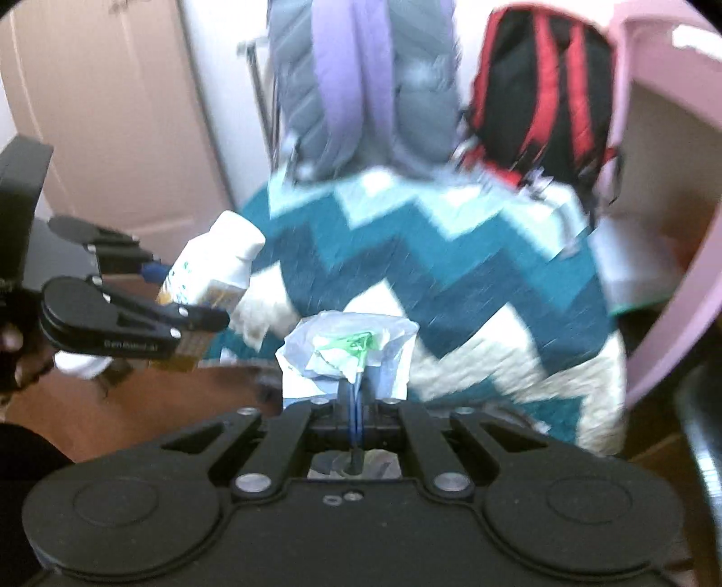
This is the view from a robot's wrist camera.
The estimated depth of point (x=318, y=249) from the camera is 46 centimeters.
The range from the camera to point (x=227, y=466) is 7 centimeters.
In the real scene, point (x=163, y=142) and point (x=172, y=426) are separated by 74 centimeters, point to point.
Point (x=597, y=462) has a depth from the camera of 5 centimeters.
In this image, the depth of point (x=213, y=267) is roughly 21 centimeters.
